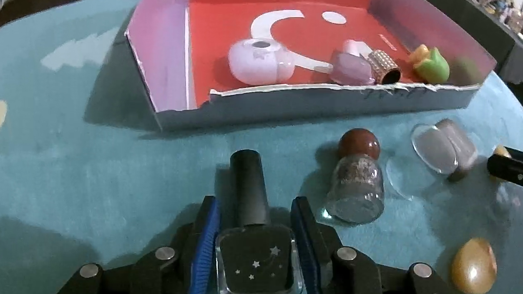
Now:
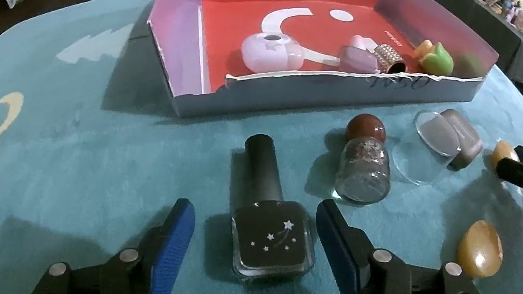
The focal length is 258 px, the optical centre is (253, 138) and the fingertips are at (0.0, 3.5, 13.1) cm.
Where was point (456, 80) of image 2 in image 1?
[452, 89]
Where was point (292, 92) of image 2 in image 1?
[282, 106]
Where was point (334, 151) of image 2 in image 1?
[325, 167]
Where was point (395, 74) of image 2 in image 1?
[391, 85]
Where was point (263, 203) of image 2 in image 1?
[249, 227]
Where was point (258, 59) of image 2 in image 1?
[246, 69]
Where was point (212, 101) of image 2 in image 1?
[195, 116]
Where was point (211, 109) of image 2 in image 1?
[196, 124]
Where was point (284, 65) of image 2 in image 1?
[273, 76]
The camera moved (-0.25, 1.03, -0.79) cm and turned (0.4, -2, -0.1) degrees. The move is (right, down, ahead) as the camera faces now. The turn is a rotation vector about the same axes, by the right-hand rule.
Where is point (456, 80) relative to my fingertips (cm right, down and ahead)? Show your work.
Same point in image 1: (452, 89)
Lens distortion: too large to triangulate
Depth ≈ 16.7 cm
Right of the camera ≈ 17.4 cm
Down from the camera ≈ -5.0 cm
From the fingertips = (right, down, depth) - fingertips = (17.4, -5.0, 16.7) - (0.0, 3.5, 13.1) = (17.4, -8.5, 3.6) cm
Between the fingers? no
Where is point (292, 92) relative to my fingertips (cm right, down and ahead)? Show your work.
Same point in image 1: (282, 106)
Lens distortion: small
Without the rotation = (282, 106) rotated by (-0.4, 2, 0.1) degrees = (291, 108)
Parallax in y = 108 - 92 = 16 px
Pixels from centre = 108 - 138 = -30 px
Depth = (focal length · move down - pixels from centre · move ahead) / parallax = (258 · 1.03 - (-30) · (-0.79)) / 16 = (265.74 - 23.7) / 16 = 242.04 / 16 = 15.1 cm
Right of the camera = (x - centre x) · depth / focal length = (292 - 253) · 15.1 / 258 = 2.3 cm
Down from the camera = (y - centre y) · depth / focal length = (92 - 138) · 15.1 / 258 = -2.7 cm
From the fingertips = (right, down, depth) - fingertips = (2.3, -2.7, 15.1) - (0.0, 3.5, 13.1) = (2.3, -6.2, 2.0) cm
Between the fingers? no
